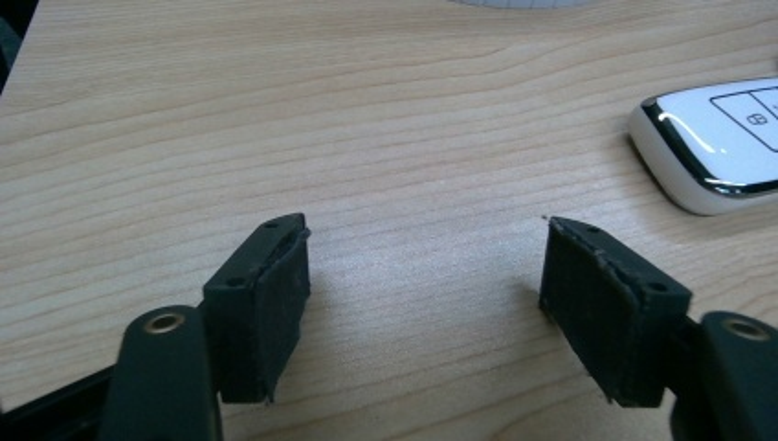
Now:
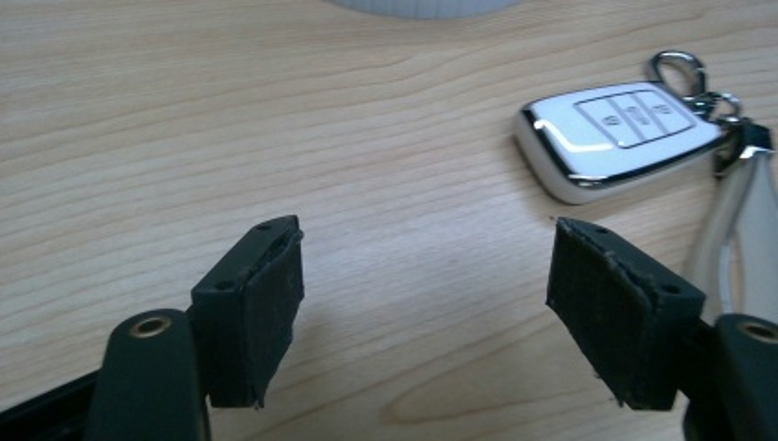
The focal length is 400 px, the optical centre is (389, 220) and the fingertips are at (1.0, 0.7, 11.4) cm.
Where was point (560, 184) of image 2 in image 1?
[689, 190]
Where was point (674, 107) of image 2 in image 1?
out of view
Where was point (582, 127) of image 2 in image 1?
[721, 126]
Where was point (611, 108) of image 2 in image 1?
[756, 104]
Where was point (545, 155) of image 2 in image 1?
[673, 156]
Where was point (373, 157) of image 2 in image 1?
[468, 152]
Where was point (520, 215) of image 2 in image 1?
[638, 224]
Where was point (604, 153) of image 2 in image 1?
[749, 156]
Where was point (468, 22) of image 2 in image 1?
[565, 13]
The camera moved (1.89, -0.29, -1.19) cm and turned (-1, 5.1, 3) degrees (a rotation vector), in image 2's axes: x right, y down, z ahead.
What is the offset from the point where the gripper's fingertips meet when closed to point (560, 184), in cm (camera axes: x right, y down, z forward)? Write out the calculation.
Match in image 1: (689, 190)
Lens distortion: small
Without the rotation = (689, 190) rotated by (1, -5.1, -3) degrees = (635, 171)
Shift in x = 635 - 560 = 75 px
Pixels from centre = 635 - 389 = 246 px
Depth = (focal length · move right - pixels from centre · move ahead) / shift = (400 · 1.89 - 246 · (-1.19)) / 75 = (756 - (-292.74)) / 75 = 1048.74 / 75 = 14.0 cm
Right of the camera = (x - centre x) · depth / focal length = (560 - 389) · 14.0 / 400 = 6.0 cm
Down from the camera = (y - centre y) · depth / focal length = (184 - 220) · 14.0 / 400 = -1.3 cm
Offset = (right, down, depth) - fingertips = (6.0, -1.3, 14.0) - (1.0, 0.7, 11.4) = (5.0, -2.0, 2.6) cm
Between the fingers? no
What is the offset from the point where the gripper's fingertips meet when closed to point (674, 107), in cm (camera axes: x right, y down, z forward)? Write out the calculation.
Match in image 1: out of view, so can't triangulate
Estimated depth ≈ 14.5 cm
Right of the camera ≈ 10.5 cm
Down from the camera ≈ -4.2 cm
Offset = (right, down, depth) - fingertips = (10.5, -4.2, 14.5) - (1.0, 0.7, 11.4) = (9.5, -4.9, 3.1) cm
Between the fingers? no
